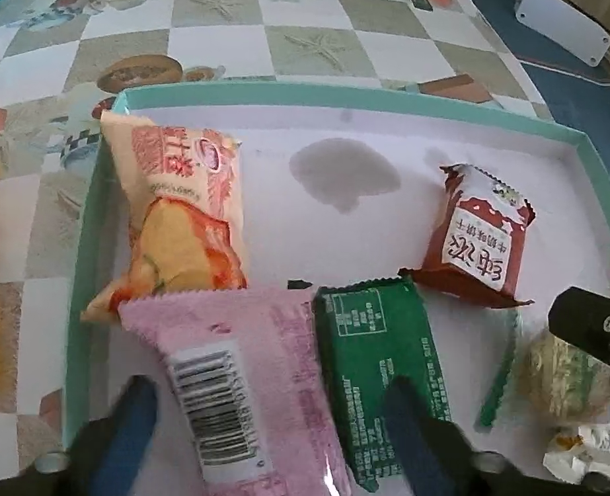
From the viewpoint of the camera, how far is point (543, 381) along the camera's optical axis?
14.5 centimetres

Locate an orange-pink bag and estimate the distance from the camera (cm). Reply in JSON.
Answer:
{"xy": [176, 207], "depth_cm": 13.2}

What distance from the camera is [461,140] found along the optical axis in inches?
9.09

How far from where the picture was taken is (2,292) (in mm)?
150

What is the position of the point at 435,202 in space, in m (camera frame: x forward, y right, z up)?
(0.208, 0.070, 0.025)

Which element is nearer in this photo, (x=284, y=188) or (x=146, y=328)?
(x=146, y=328)

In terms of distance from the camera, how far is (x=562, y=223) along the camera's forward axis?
222mm

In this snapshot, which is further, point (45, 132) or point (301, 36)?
point (301, 36)

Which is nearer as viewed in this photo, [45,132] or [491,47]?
[45,132]

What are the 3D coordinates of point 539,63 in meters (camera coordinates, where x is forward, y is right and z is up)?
(0.319, 0.231, 0.181)

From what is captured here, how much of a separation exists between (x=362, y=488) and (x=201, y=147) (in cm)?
14.3

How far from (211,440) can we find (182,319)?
38mm

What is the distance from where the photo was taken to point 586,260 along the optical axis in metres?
0.213

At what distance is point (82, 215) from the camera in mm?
141

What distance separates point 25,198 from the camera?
0.173m

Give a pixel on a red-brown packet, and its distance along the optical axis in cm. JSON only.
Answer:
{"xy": [480, 240], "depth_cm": 16.9}

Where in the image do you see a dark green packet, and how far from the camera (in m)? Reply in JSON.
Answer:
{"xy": [374, 366], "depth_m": 0.136}

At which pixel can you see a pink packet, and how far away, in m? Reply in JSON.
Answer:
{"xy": [263, 418], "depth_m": 0.107}

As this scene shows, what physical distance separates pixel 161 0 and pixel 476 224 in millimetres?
280

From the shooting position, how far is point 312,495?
0.343ft

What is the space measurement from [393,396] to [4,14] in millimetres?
416

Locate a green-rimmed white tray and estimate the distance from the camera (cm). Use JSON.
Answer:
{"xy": [593, 168], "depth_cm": 22.4}

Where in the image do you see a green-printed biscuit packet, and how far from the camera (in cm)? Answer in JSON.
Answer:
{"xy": [566, 372], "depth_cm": 14.4}
